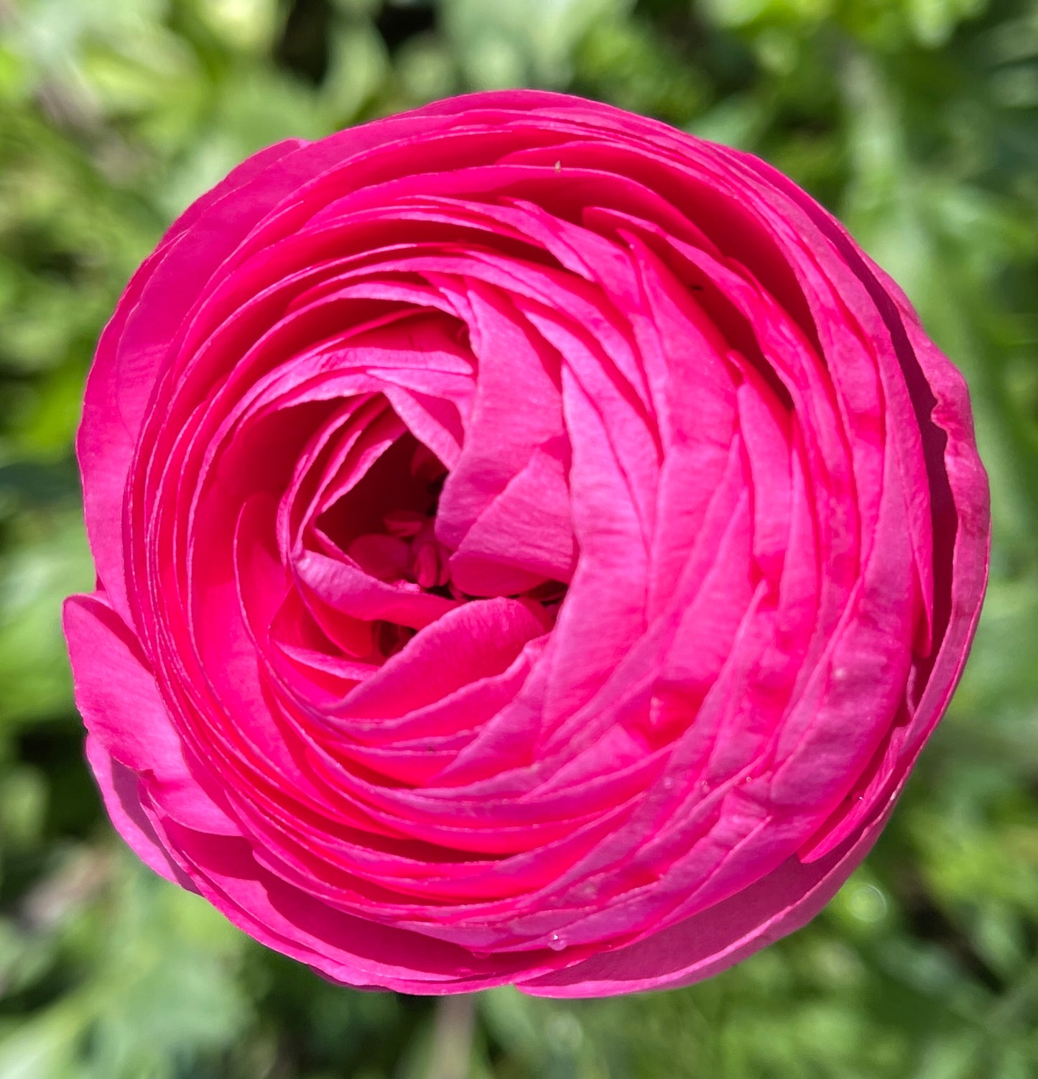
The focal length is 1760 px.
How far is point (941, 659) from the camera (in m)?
0.14
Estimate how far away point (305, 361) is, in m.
0.15
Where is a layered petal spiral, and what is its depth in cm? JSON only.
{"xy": [519, 551], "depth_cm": 15.2}
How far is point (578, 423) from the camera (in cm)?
14.4
